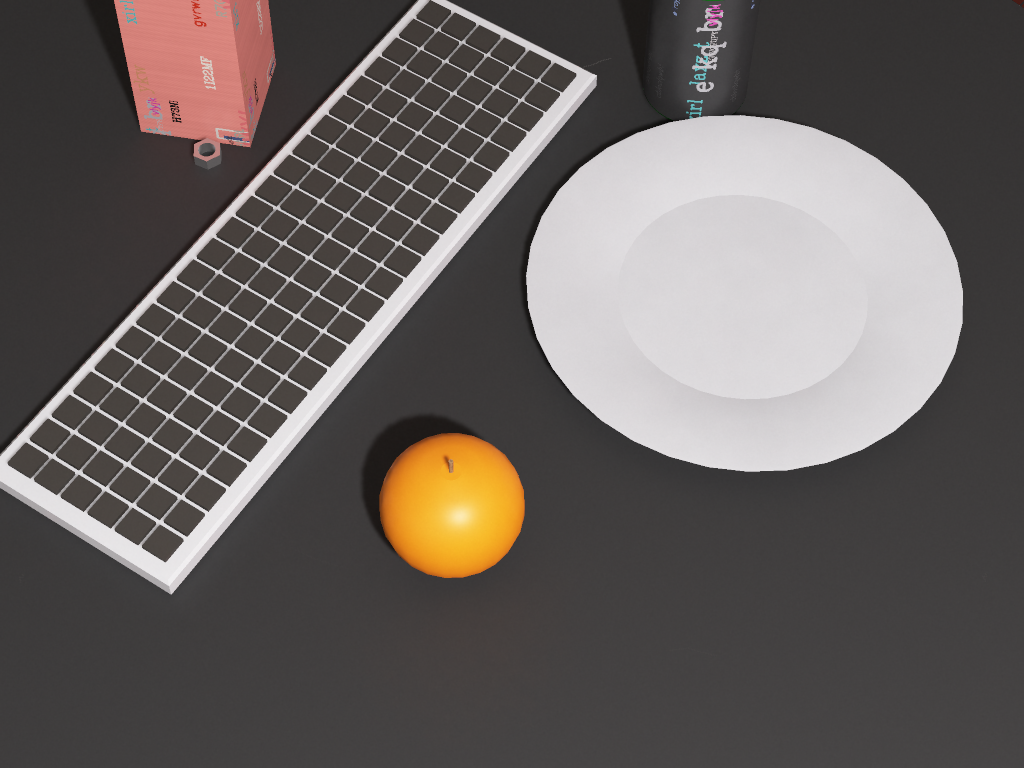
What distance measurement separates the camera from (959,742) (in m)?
1.16

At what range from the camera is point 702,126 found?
1369mm

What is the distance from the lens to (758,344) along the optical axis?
50.88 inches

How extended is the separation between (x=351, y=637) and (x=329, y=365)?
0.546ft

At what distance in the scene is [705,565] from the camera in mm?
1217

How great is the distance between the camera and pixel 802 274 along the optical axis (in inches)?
51.97

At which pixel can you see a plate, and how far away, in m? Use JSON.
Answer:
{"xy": [744, 293], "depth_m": 1.312}

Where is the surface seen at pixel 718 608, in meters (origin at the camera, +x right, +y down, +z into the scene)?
(0.112, 0.122, 1.203)

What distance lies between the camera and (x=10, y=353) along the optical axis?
1289mm

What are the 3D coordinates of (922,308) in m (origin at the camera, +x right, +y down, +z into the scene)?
(0.241, -0.044, 1.298)

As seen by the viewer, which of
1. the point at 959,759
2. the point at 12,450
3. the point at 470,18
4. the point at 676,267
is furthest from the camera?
the point at 470,18

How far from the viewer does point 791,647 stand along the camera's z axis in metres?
1.19

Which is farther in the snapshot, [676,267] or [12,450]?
[676,267]

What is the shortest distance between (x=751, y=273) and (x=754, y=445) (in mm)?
126

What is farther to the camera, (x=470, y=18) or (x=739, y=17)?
(x=470, y=18)

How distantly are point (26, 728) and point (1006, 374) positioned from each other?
0.59 m

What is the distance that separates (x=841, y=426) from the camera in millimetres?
1253

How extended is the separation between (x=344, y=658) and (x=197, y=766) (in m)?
0.10
